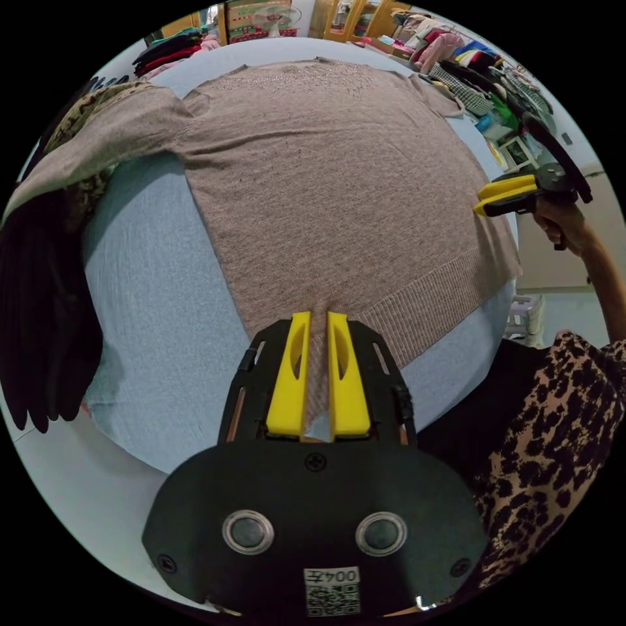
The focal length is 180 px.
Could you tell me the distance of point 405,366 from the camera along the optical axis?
19.4 cm

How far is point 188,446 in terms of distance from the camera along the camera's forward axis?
165mm

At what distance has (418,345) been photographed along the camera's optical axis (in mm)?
194

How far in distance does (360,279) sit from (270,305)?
9.3 centimetres

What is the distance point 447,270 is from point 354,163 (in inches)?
6.91

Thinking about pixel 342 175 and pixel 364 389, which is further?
pixel 342 175

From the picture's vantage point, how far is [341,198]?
17.3 centimetres

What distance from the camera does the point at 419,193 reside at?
184mm

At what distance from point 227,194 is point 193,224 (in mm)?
48

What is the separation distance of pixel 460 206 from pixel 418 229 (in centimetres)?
11.5

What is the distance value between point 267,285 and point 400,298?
0.14 meters

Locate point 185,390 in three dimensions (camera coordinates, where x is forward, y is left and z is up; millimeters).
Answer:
(164, 142, -80)

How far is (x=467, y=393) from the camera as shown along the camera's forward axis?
22.2 cm

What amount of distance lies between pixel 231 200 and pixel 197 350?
16.0 cm

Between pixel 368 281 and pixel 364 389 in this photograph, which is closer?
pixel 364 389

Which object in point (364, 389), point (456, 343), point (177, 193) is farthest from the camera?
point (456, 343)

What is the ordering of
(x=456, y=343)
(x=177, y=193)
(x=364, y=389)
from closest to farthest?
(x=364, y=389) < (x=177, y=193) < (x=456, y=343)

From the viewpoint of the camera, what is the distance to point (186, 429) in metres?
0.16

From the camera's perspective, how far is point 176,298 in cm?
15.9

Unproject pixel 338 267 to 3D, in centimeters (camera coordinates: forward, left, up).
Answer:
(17.7, -2.4, 5.0)

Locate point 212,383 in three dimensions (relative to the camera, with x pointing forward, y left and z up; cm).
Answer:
(16.8, 10.6, -6.8)

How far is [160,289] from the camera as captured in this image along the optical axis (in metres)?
0.15
